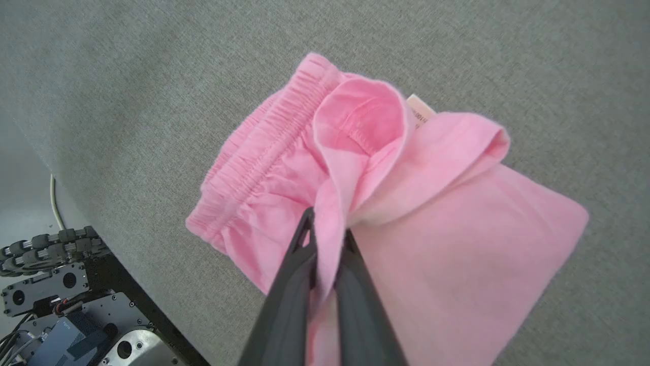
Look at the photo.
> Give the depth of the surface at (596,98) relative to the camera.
Around 0.16 m.
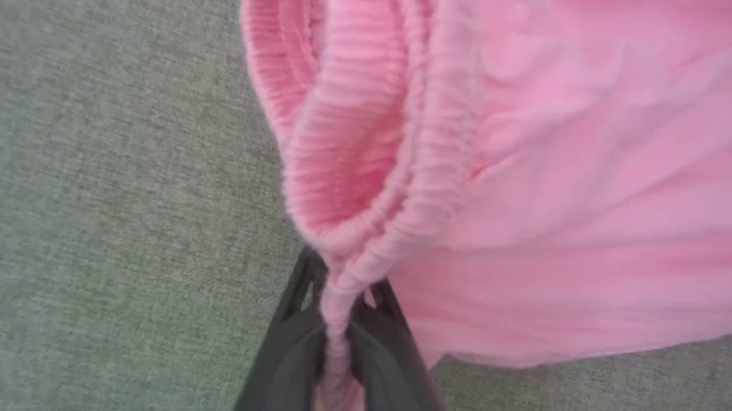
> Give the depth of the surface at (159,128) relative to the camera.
Around 0.12 m.
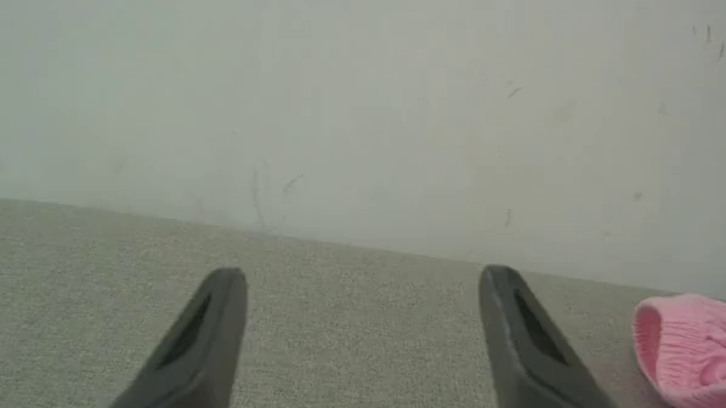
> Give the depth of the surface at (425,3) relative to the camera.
Around 0.54 m.
